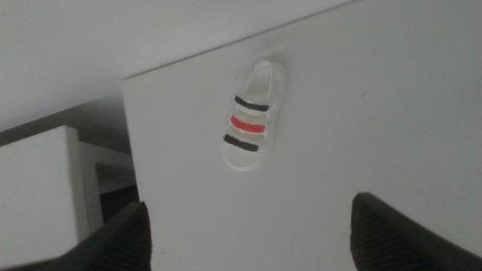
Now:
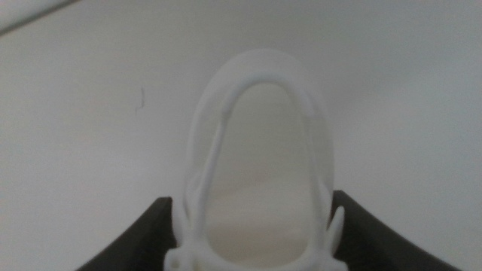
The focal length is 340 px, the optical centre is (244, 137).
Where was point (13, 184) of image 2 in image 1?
[193, 108]
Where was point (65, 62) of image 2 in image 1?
[218, 69]
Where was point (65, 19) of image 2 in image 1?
[221, 55]
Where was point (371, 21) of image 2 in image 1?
[328, 63]
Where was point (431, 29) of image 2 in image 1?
[350, 68]
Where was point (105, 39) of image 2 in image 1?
[233, 63]
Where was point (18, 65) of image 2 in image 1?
[203, 69]
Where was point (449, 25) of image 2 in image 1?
[358, 67]
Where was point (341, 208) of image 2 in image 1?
on the gripper
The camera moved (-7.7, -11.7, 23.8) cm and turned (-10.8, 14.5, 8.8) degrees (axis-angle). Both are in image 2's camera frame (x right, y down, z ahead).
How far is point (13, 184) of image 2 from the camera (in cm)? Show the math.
In image 1: (193, 108)
Lens distortion: small
Corrected for the turn = (193, 108) rotated by (10.8, -14.5, -8.8) degrees = (86, 53)
Disparity in y = 53 − 184 = -131 px
Pixels from centre = 53 − 137 = -84 px
Depth = (focal length × move down − pixels from centre × move ahead) / disparity = (340 × (-11.7) − (-84) × 23.8) / (-131) = (-3978 − (-1999.2)) / (-131) = -1978.8 / (-131) = 15.1 cm
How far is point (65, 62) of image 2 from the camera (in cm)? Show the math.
In image 1: (218, 69)
Lens distortion: small
Corrected for the turn = (218, 69) rotated by (10.8, -14.5, -8.8) degrees = (107, 5)
Disparity in y = 5 − 62 = -57 px
Pixels from centre = 5 − 137 = -132 px
Depth = (focal length × move down − pixels from centre × move ahead) / disparity = (340 × (-11.7) − (-132) × 23.8) / (-57) = (-3978 − (-3141.6)) / (-57) = -836.4 / (-57) = 14.7 cm
